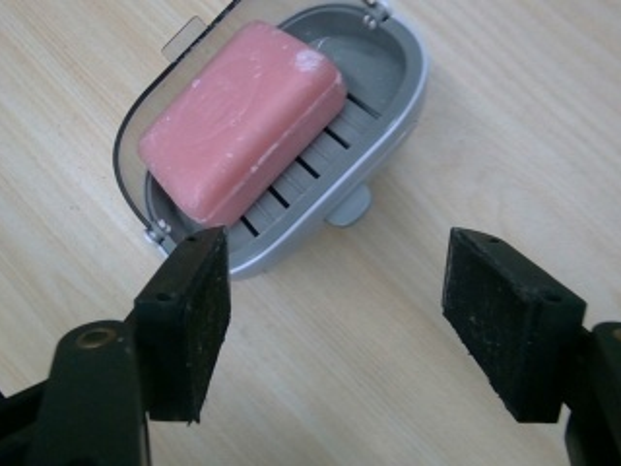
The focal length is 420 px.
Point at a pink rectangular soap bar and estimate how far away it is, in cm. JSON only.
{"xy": [261, 101], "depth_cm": 16.3}
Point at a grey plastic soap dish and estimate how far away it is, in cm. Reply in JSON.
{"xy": [319, 195], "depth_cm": 16.3}
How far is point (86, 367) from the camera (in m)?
0.060
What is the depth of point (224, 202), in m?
0.166
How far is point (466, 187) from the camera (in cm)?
20.3
